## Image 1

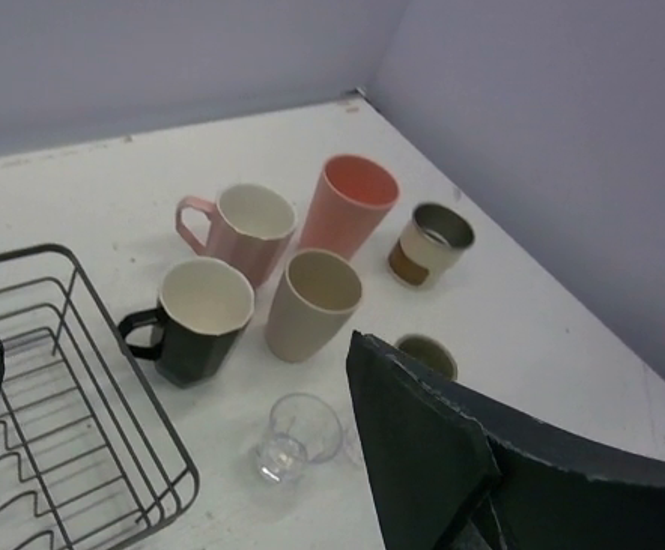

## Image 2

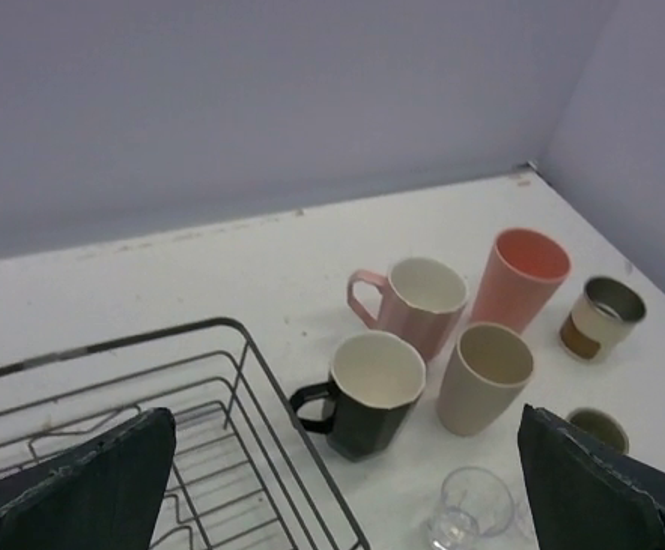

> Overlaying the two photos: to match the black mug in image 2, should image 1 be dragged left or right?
right
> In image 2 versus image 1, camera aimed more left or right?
left
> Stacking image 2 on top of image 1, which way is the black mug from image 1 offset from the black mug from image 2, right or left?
left
